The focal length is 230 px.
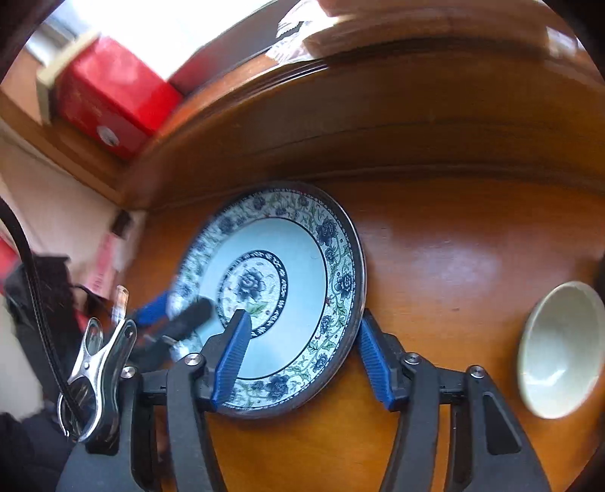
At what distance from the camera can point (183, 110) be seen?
21.8 cm

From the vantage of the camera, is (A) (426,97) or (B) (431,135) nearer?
(A) (426,97)

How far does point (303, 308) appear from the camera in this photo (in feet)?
0.48

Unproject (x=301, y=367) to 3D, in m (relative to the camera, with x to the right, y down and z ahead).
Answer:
(-0.001, 0.068, 0.128)

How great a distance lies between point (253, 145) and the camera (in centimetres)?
17.6

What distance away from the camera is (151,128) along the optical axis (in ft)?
0.80

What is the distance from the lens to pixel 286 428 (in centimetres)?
12.5

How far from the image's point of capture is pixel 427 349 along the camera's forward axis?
108 mm

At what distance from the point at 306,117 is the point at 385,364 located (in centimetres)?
14.8

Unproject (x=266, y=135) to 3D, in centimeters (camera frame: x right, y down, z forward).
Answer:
(-2.8, -9.0, 16.2)

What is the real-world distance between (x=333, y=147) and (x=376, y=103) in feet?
0.17

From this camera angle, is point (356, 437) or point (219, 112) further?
point (219, 112)

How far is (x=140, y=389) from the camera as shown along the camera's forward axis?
0.06 meters

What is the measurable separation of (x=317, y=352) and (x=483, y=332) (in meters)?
0.10

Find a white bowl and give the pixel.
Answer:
(560,348)

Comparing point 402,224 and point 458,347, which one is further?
point 402,224

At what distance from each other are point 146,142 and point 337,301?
34.0cm

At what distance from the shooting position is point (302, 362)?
5.12 inches
